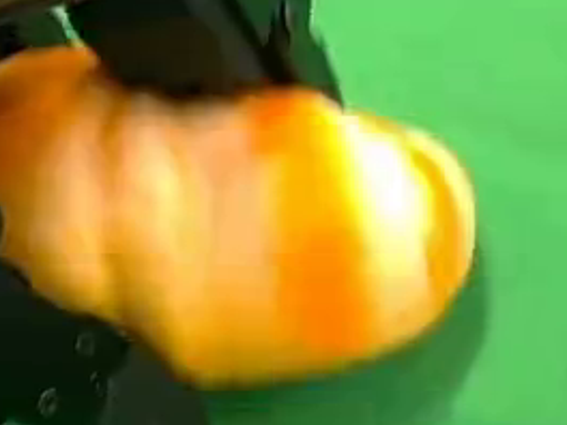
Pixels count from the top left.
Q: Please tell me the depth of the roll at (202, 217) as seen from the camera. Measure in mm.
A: 120 millimeters.
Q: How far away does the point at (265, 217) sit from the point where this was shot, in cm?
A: 12.0 centimeters.
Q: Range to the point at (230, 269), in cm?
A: 12.0 centimeters.
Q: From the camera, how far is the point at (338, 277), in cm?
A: 12.2 centimeters.
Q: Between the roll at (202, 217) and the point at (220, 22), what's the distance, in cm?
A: 2.8 centimeters.
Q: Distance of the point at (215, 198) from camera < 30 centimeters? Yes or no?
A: Yes.
